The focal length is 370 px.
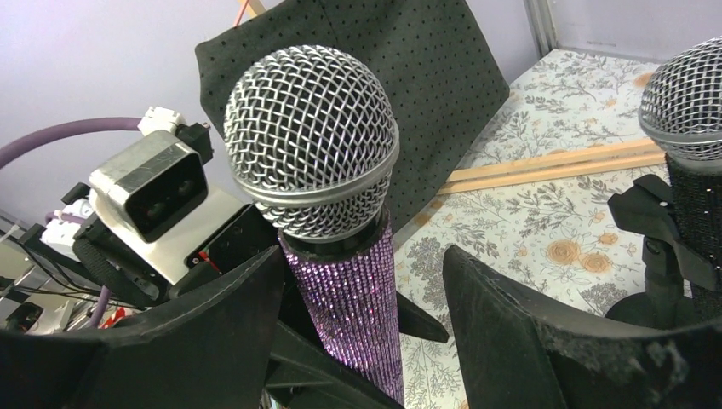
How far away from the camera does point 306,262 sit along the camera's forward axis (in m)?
0.120

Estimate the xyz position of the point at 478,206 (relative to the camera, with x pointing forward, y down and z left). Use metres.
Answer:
(0.614, -0.004, -0.189)

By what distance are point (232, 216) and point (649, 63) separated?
74.4 centimetres

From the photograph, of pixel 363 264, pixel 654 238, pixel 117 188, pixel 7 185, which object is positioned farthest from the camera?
pixel 7 185

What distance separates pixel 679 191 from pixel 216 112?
43.8 centimetres

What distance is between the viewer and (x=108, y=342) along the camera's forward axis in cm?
5.0

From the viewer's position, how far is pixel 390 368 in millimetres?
176

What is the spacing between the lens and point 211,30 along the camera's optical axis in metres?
0.584

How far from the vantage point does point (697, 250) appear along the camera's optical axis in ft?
0.665

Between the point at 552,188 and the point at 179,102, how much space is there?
24.34 inches

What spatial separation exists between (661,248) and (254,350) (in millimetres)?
279

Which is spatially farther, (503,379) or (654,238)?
(654,238)

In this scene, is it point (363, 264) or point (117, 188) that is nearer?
point (363, 264)

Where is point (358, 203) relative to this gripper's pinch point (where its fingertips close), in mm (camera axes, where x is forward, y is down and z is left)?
(-48, -20, 1)

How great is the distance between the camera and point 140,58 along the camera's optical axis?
56.3 centimetres

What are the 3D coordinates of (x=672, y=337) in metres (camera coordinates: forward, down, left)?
(0.041, 0.014, -0.034)

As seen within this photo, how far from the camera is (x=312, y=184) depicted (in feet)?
0.302

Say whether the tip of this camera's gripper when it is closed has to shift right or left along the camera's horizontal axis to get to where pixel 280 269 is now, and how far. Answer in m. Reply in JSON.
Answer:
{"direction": "left", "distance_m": 0.032}

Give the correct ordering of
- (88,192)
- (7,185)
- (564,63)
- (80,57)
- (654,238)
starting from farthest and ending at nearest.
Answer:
(564,63) > (7,185) > (80,57) > (88,192) > (654,238)

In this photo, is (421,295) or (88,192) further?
(421,295)

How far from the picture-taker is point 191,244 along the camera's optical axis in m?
0.195

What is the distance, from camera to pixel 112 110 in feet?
1.906

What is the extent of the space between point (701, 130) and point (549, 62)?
2.371 feet

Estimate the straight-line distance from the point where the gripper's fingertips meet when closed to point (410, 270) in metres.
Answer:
0.465

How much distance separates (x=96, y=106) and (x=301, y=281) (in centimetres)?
61.9

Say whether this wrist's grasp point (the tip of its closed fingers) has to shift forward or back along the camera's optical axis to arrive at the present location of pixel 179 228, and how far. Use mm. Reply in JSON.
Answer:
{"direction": "forward", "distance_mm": 46}

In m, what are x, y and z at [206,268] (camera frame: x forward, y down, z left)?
(0.176, 0.029, 0.076)
